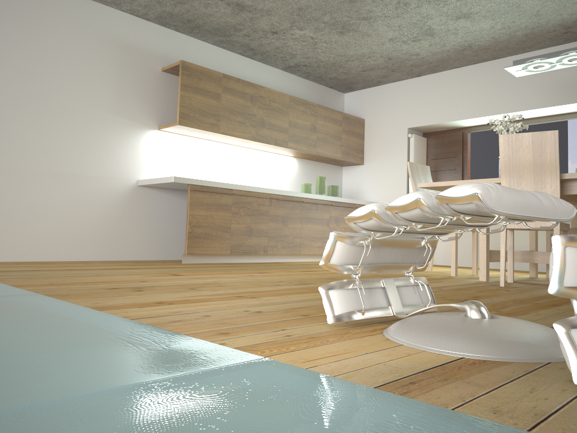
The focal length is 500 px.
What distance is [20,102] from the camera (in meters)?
4.25

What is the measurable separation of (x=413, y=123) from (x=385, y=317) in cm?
530

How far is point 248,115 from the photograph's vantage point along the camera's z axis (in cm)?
558

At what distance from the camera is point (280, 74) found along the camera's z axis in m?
6.50

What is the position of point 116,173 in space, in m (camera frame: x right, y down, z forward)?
(-1.67, -0.27, 4.85)

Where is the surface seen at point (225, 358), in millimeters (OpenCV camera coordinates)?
(-142, 353, 1126)

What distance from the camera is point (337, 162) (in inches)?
273

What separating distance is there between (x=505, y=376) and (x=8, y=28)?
459 cm

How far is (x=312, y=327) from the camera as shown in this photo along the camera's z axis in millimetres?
1550

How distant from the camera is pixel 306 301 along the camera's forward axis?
220 cm

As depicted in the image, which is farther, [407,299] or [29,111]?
[29,111]

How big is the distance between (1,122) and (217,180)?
227 centimetres

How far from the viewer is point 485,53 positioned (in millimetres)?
5719

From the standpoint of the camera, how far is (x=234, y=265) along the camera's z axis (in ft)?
15.2

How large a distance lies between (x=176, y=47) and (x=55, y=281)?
11.2ft

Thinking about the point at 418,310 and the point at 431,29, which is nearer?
the point at 418,310

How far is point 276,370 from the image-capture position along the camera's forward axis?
1041 mm

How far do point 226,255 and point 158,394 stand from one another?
4231 mm

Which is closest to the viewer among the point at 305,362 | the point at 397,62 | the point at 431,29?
the point at 305,362

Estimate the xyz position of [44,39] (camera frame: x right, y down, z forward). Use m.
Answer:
(-2.15, -1.43, 4.40)

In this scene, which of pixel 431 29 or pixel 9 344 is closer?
pixel 9 344

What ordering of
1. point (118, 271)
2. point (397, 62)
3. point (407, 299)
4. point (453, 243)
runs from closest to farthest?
point (407, 299)
point (118, 271)
point (453, 243)
point (397, 62)

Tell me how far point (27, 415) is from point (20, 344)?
0.52 metres
